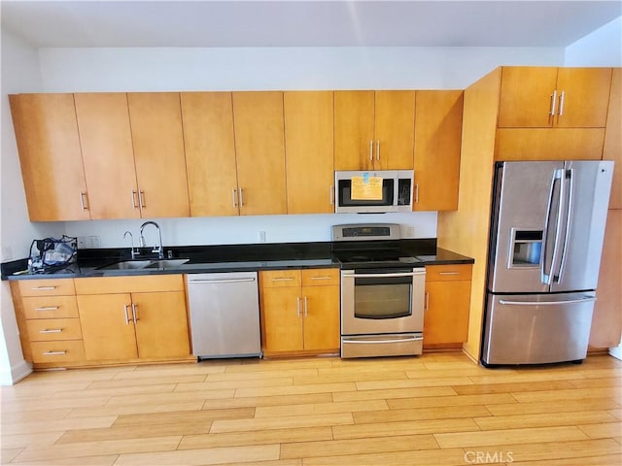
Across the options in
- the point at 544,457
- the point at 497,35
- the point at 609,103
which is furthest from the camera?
the point at 497,35

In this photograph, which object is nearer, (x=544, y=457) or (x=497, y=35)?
(x=544, y=457)

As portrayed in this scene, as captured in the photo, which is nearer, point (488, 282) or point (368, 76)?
point (488, 282)

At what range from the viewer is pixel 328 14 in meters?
2.10

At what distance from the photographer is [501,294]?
7.13ft

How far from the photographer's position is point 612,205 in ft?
7.10

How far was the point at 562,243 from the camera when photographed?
6.75 ft

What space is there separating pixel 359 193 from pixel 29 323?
299 cm

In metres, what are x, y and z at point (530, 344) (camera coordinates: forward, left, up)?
(2.22, -1.79, -0.91)

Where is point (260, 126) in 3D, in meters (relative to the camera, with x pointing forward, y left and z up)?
(2.36, 0.44, 0.93)

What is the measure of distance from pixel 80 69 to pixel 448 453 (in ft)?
13.5

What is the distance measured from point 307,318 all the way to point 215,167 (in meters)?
1.57

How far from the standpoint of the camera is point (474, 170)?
7.41 ft

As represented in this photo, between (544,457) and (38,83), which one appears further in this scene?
(38,83)

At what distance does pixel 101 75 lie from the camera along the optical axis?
2510 mm

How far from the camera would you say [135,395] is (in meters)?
2.04

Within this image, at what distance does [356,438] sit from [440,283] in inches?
54.7

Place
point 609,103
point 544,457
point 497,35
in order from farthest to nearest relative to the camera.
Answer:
point 497,35 > point 609,103 > point 544,457

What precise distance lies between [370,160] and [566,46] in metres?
2.29

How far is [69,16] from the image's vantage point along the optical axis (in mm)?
2053

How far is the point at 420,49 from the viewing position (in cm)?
262

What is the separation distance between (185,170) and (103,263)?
1208mm

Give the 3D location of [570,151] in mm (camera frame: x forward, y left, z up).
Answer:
(2092, -2001, 627)
